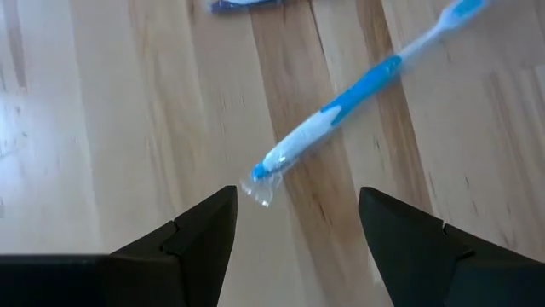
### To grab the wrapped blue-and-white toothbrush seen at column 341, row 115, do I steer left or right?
From what I can see, right.

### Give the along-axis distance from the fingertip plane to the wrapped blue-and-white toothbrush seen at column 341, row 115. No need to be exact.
About 0.08 meters.

